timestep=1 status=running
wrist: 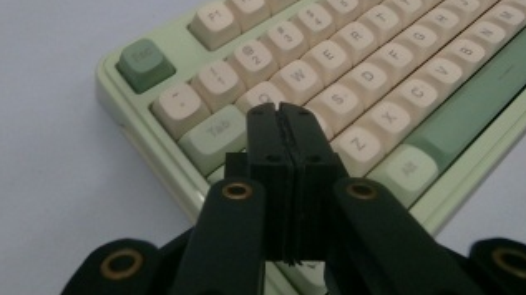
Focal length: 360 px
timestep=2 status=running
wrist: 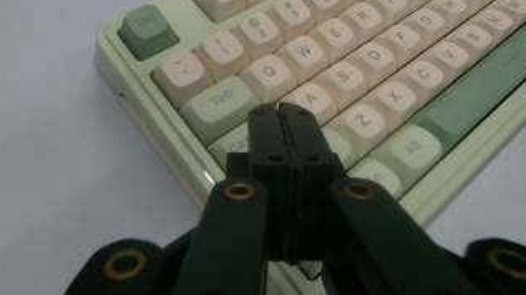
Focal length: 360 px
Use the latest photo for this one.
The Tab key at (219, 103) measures 1.7cm across.
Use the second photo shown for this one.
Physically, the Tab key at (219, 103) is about 2.6cm in length.
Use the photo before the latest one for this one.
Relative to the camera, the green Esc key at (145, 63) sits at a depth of 14.8cm.
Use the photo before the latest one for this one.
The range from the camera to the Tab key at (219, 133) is 13.7cm.
